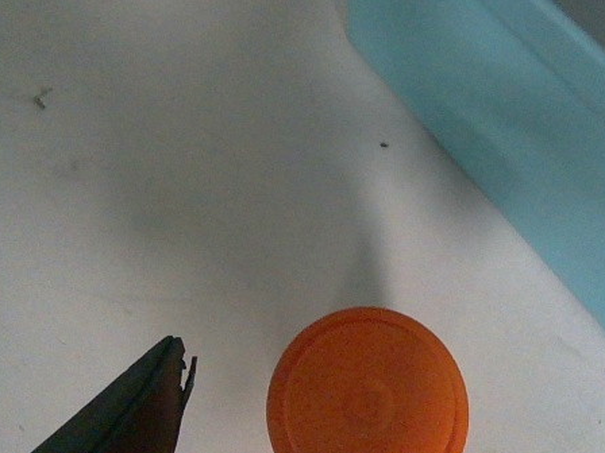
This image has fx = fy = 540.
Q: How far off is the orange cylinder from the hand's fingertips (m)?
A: 0.025 m.
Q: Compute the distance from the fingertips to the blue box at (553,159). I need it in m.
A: 0.107 m.
